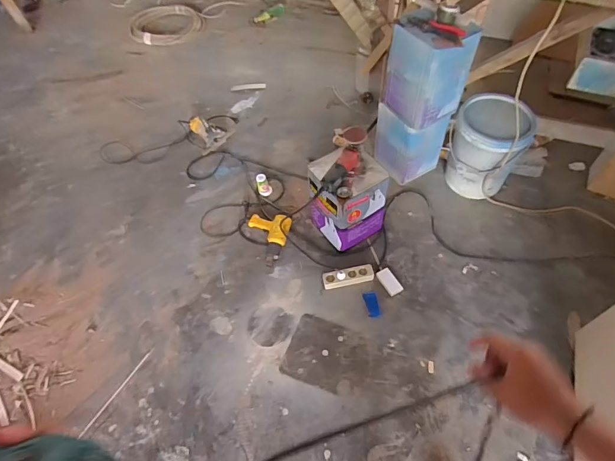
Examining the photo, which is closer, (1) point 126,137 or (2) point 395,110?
(2) point 395,110

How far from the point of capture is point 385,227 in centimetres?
170.4

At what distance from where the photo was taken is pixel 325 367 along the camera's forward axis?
53.56 inches

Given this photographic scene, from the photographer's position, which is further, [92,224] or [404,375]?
[92,224]

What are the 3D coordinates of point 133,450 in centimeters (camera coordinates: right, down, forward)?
(-54.9, 69.8, 129.0)

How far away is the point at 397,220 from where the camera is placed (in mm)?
1731

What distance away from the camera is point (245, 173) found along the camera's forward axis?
6.344 ft

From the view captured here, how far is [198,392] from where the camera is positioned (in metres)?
1.380

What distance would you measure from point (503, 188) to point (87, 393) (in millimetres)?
1896

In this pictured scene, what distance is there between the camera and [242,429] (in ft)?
4.279

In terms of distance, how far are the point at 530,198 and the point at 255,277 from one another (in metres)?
1.306

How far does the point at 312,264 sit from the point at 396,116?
0.714 meters

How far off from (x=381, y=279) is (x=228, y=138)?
117.8 cm

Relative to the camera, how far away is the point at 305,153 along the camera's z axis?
80.60 inches

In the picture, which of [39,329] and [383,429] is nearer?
[383,429]

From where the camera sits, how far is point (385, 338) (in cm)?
141.8

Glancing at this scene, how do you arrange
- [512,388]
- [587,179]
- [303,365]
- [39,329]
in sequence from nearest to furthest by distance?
1. [512,388]
2. [303,365]
3. [39,329]
4. [587,179]

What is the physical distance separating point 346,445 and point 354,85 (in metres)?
1.883

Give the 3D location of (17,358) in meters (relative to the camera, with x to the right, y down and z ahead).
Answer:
(-1.034, 0.460, 1.491)

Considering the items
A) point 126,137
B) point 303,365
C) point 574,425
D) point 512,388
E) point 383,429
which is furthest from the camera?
point 126,137

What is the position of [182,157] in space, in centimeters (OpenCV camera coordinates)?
(-62.9, -37.3, 204.5)

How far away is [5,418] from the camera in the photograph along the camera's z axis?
1.371 m

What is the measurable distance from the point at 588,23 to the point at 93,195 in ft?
7.154
